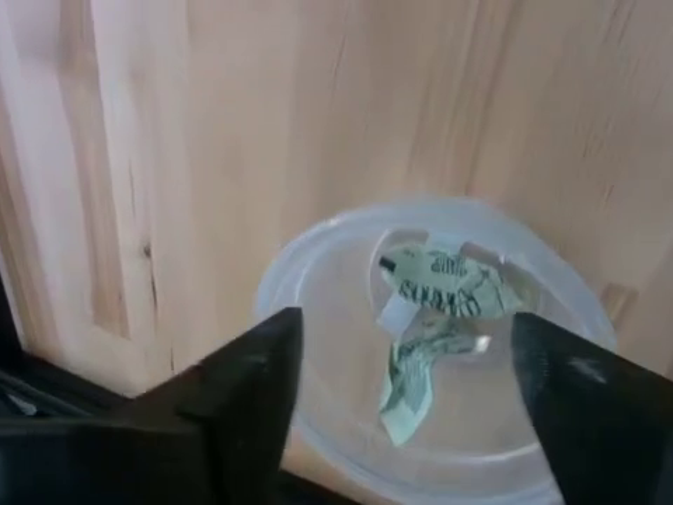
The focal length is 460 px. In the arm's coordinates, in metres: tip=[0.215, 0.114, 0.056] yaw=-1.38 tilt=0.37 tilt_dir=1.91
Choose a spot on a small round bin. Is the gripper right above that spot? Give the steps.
Small round bin: at (433, 344)
Where the gripper would land: (446, 280)
Gap right in the picture ≈ -0.004 m
Gap up in the picture ≈ -0.027 m
Picture right, in the arm's axes = (cos(yaw), sin(yaw)) = (cos(-1.38), sin(-1.38)) = (0.190, -0.982)
Picture up, in the arm's axes = (-sin(yaw), cos(yaw)) = (0.982, 0.190)
Move = gap right · picture right + gap up · picture up = -0.004 · (0.190, -0.982) + (-0.027) · (0.982, 0.190) = (-0.027, -0.001) m
Goal = tip + move = (0.215, 0.114) + (-0.027, -0.001) = (0.188, 0.113) m
Length of the move = √((-0.027)² + (-0.001)²) = 0.027 m
Lined up (within 0.02 m)? 0.027 ≥ 0.02, so no
